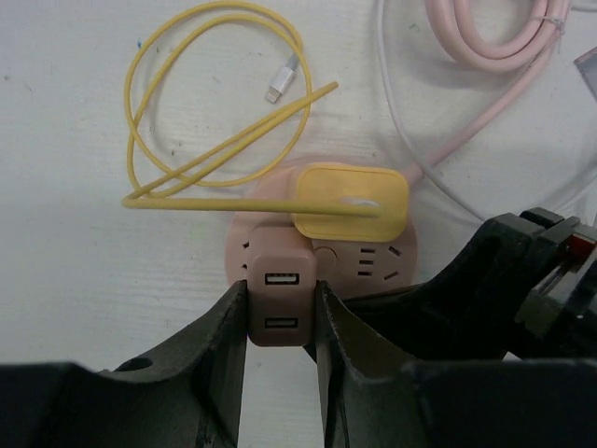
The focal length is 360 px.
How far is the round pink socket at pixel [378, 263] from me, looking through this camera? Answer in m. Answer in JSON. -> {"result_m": 0.179}
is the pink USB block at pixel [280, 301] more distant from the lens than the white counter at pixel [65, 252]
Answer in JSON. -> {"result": false}
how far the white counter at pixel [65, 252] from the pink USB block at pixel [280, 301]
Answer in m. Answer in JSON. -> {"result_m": 0.157}
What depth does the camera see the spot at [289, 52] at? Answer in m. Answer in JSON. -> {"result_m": 0.210}
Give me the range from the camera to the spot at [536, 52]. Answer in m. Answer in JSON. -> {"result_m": 0.210}
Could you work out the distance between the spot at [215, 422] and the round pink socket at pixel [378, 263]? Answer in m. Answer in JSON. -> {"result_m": 0.122}
